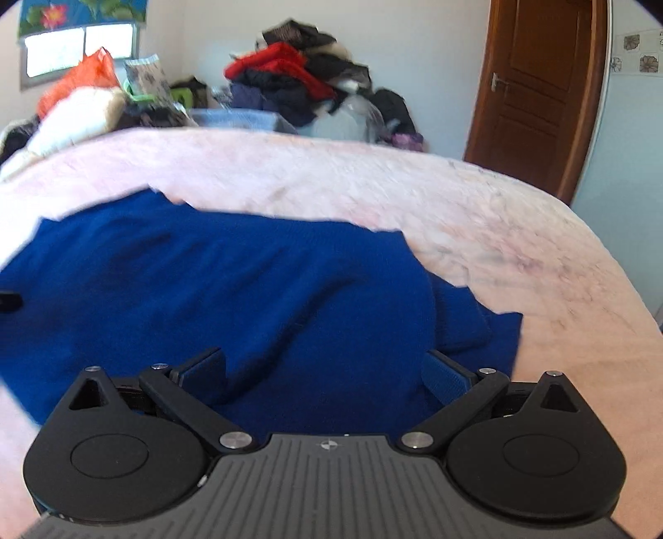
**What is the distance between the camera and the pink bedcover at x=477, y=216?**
38.2 centimetres.

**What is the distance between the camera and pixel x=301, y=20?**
177.0 centimetres.

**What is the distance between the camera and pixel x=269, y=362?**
15.5 centimetres.

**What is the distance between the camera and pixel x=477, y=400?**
7.1 centimetres.

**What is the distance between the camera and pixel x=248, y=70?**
149.6 centimetres.

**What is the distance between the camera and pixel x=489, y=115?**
177.9 centimetres.

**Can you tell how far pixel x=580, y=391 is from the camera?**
16.1 centimetres.

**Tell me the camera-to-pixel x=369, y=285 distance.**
21.6 centimetres.

